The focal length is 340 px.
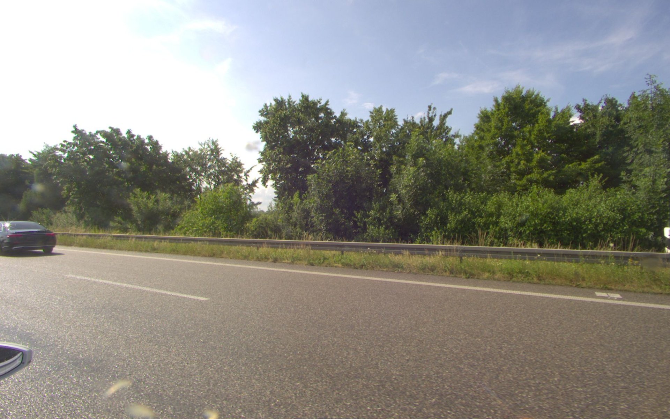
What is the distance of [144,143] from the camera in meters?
29.3

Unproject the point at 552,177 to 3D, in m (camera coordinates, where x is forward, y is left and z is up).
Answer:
(14.31, -9.09, 1.55)

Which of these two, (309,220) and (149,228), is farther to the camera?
(149,228)

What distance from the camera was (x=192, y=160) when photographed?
35783mm

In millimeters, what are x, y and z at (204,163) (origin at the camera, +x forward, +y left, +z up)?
(33618, 12877, 4939)

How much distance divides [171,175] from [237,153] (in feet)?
30.9

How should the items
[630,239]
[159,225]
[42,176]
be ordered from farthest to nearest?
[42,176] → [159,225] → [630,239]

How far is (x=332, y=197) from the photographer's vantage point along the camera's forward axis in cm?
1600

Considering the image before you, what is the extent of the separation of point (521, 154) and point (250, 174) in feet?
91.3

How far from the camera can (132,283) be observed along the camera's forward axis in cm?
799

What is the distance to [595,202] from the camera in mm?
11098

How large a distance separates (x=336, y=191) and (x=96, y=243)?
566 inches

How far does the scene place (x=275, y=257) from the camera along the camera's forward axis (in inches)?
499

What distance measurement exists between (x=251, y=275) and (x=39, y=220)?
3528 cm

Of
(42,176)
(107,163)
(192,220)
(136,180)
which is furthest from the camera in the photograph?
(42,176)

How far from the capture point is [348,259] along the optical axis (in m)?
11.3

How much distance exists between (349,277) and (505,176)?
910cm

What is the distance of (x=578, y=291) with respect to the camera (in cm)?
739

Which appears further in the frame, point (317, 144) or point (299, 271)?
point (317, 144)

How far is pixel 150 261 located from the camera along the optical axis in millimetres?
12516

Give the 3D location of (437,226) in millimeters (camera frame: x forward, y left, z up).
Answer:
(12998, -3873, -391)

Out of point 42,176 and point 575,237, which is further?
point 42,176

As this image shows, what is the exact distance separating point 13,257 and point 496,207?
1885cm
